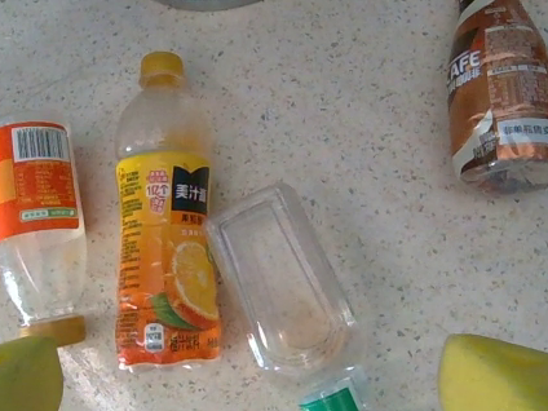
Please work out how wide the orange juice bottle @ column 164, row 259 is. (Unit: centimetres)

about 5.3 cm

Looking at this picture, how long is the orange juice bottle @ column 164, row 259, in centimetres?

about 20.0 cm

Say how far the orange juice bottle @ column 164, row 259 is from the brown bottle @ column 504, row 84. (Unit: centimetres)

about 21.1 cm

